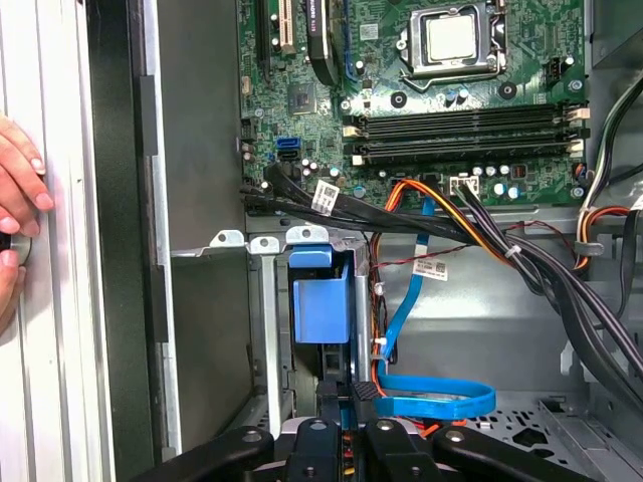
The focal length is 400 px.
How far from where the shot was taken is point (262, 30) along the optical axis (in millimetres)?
299

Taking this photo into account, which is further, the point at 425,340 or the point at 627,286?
the point at 425,340

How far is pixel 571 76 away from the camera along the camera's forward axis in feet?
0.89

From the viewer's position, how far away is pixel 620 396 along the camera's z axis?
0.18m

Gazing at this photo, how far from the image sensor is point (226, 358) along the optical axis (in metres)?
0.27

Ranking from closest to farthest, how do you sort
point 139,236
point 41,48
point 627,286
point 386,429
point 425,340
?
point 386,429
point 139,236
point 627,286
point 425,340
point 41,48

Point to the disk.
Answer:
[322, 310]

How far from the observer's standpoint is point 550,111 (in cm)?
26.6

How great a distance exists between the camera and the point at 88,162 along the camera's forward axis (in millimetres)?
358

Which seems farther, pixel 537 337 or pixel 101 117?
pixel 537 337

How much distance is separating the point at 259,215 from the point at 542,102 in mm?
220

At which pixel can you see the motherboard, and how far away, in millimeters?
(422, 111), 287 millimeters

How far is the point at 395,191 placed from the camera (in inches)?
10.21

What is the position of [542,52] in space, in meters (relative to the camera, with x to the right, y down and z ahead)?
(0.154, -0.135, 0.273)

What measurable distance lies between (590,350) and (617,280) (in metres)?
0.06

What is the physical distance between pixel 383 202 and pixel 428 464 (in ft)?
0.73

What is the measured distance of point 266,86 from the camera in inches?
12.04

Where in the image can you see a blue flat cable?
(432, 403)

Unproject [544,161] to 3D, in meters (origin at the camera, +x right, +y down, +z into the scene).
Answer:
(0.157, -0.060, 0.276)

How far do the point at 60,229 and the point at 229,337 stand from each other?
21.3 centimetres
